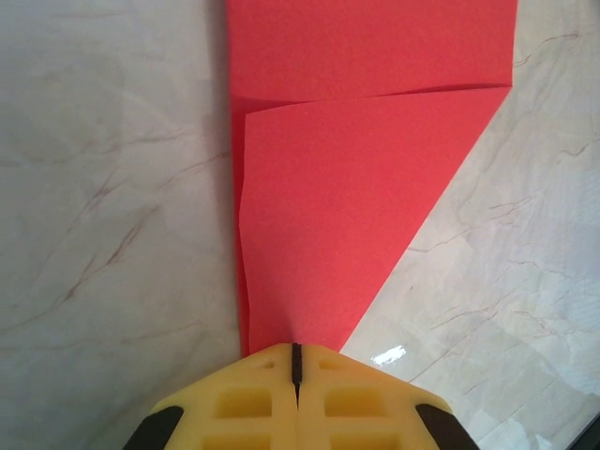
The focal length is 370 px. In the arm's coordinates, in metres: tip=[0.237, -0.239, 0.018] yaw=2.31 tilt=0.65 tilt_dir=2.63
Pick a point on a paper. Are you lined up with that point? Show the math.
Paper: at (357, 216)
Spot straight below the gripper: (290, 359)
Error right in the picture: about 0.020 m
Error up in the picture: about 0.036 m
Picture right, in the arm's axes = (cos(yaw), sin(yaw)) = (cos(2.31), sin(2.31)) = (-0.674, 0.739)
Picture up, in the arm's axes = (-sin(yaw), cos(yaw)) = (-0.739, -0.674)
Move = error right * picture right + error up * picture up = 0.020 * (-0.674, 0.739) + 0.036 * (-0.739, -0.674) = (-0.040, -0.009) m
Target = tip + move = (0.237, -0.239) + (-0.040, -0.009) = (0.197, -0.248) m
Distance to move = sqrt((-0.040)^2 + (-0.009)^2) = 0.041 m
Lined up (within 0.02 m)? 0.041 >= 0.02, so no
